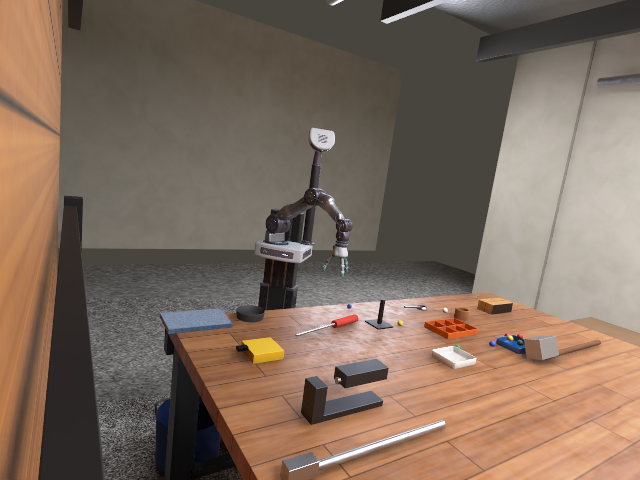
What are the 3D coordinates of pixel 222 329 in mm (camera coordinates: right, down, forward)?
(-404, 371, 1644)

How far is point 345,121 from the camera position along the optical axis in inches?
319.47

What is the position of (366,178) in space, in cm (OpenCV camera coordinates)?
(101.8, -134.6, 869.4)

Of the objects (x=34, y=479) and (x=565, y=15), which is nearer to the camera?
(x=34, y=479)

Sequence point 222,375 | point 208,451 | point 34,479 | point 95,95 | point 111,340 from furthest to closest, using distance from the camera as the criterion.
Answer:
point 95,95 > point 111,340 > point 208,451 > point 222,375 > point 34,479

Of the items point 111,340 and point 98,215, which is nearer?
point 111,340

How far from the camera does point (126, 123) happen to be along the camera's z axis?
6078 mm

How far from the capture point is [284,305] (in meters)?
2.359

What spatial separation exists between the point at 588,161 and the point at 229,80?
17.939ft

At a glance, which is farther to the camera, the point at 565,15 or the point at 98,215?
the point at 98,215

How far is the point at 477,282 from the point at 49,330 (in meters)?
6.026

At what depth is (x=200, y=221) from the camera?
698.1 cm

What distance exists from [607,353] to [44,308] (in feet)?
7.565

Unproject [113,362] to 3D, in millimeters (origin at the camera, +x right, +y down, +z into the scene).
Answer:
(-1551, 920, 2982)

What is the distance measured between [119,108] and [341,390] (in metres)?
6.144

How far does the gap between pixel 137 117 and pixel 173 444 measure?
567.5 cm

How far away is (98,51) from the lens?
5709mm

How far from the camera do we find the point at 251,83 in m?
6.952

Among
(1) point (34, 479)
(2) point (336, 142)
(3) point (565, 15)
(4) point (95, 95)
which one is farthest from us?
(2) point (336, 142)

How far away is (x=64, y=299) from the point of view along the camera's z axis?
59.0 centimetres

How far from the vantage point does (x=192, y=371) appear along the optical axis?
134.4 centimetres

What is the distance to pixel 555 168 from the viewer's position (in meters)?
5.194

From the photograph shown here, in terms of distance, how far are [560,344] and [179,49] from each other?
650.0cm
